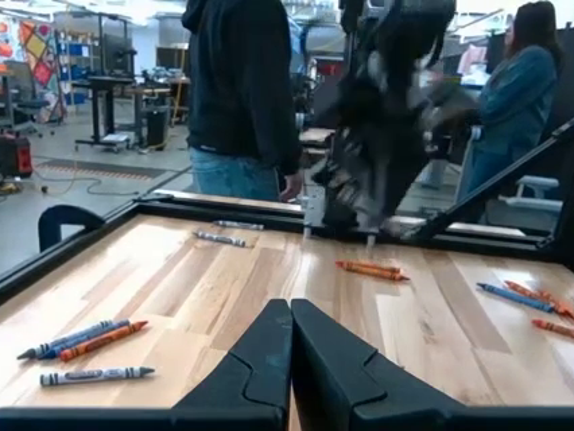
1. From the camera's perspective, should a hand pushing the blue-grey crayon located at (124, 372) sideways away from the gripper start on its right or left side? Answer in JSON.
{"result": "right"}
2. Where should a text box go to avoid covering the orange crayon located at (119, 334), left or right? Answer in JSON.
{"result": "right"}
